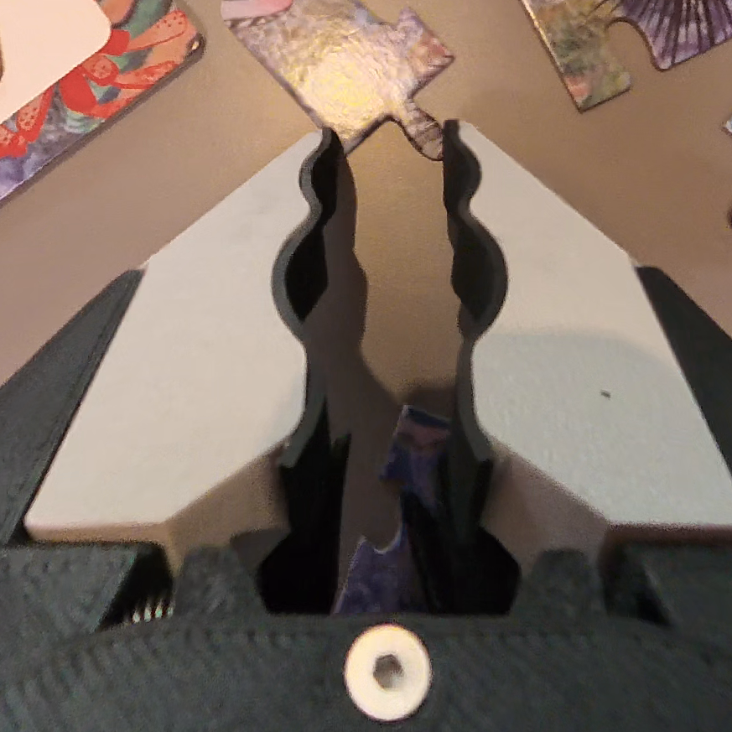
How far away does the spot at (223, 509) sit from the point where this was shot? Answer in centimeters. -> About 7.1 cm
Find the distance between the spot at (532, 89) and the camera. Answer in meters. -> About 0.143 m
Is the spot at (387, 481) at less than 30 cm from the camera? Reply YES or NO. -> YES
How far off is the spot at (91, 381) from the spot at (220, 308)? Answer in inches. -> About 0.7 in
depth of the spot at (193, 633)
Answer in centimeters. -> About 5.8 cm
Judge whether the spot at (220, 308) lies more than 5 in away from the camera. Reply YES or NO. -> NO
